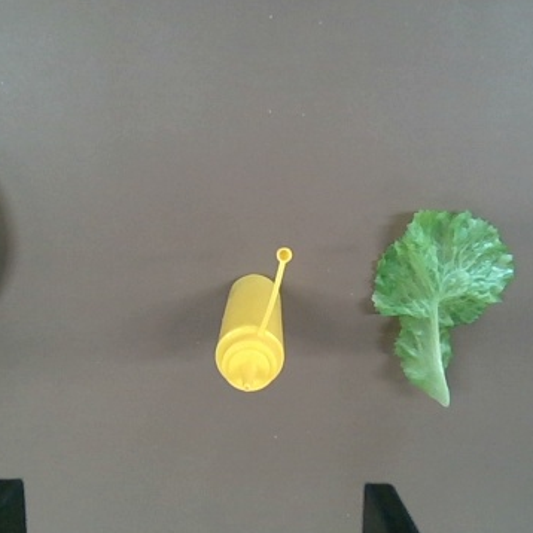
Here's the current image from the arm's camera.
If the robot kept only the left half of the image, would the green lettuce leaf still be visible? no
Which side of the green lettuce leaf is the midpoint between the yellow squeeze bottle at (249,355) and the green lettuce leaf, left or right? left
If the screen darkens row by row starting at the bottom, which of the green lettuce leaf or the yellow squeeze bottle at (249,355) goes dark first? the yellow squeeze bottle
